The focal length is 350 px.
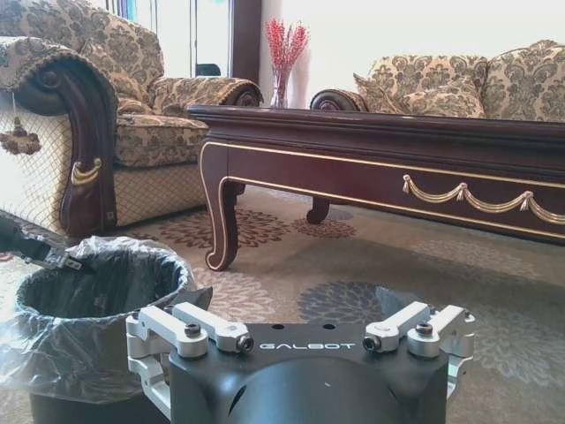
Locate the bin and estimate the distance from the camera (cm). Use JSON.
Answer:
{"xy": [98, 305], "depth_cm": 56.0}

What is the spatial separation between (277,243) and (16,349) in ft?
3.55

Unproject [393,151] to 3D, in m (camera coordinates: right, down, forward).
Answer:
(0.252, -0.138, 0.756)

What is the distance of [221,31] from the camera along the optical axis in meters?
2.98

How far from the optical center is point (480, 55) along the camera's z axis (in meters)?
2.36

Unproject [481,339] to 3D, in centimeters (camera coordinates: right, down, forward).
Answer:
(49.9, 30.7, 84.0)

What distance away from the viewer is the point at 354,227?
66.45 inches

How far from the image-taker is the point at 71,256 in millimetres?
522

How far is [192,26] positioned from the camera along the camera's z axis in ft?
10.10

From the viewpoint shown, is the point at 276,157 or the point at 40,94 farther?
the point at 40,94

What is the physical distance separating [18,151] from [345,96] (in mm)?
1604

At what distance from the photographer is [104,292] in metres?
0.57

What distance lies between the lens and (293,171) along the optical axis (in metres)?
0.90

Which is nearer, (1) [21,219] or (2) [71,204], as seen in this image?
(2) [71,204]

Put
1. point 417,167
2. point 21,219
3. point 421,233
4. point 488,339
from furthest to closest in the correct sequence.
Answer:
point 421,233
point 21,219
point 488,339
point 417,167

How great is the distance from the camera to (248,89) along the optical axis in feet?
5.98

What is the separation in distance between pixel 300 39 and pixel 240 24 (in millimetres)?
532

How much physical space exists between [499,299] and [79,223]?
4.593 ft

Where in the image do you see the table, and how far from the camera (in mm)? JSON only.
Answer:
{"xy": [388, 159], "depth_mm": 767}
